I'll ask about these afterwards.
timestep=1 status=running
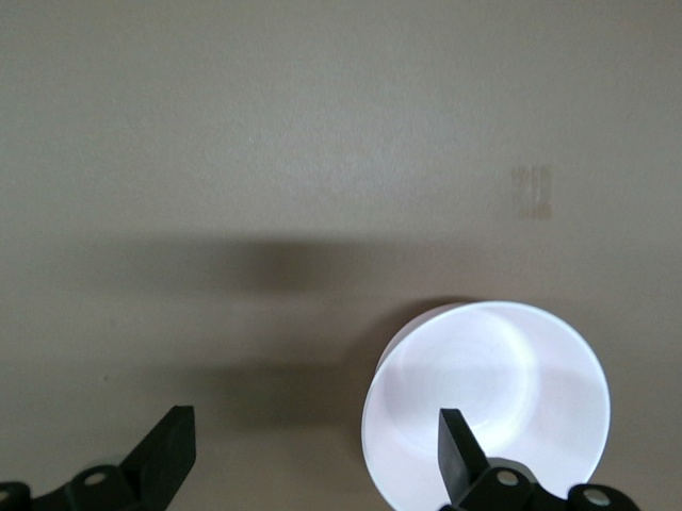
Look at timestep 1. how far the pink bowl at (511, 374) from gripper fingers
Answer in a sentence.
The separation between the fingertips and the pink bowl at (511, 374) measures 5.1 in.
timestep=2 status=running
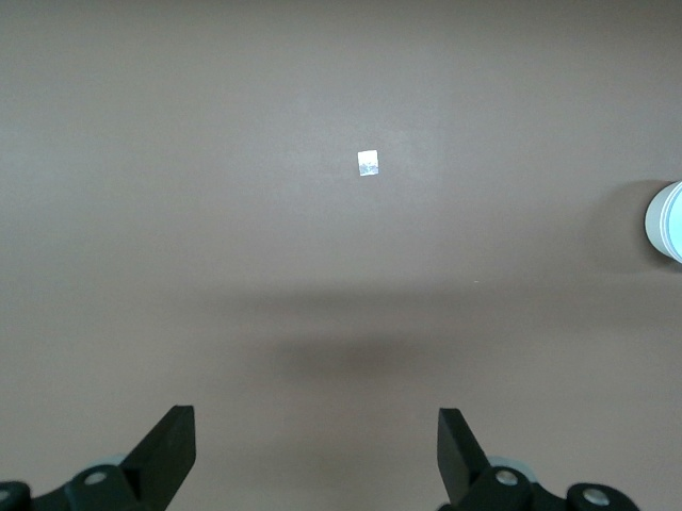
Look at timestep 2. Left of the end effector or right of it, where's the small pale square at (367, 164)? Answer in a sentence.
Horizontally, the small pale square at (367, 164) is offset from the gripper to the right.
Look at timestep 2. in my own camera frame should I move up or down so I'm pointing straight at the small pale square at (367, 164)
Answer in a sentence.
To point straight at the small pale square at (367, 164), the robot's hand shifts in its camera picture up.
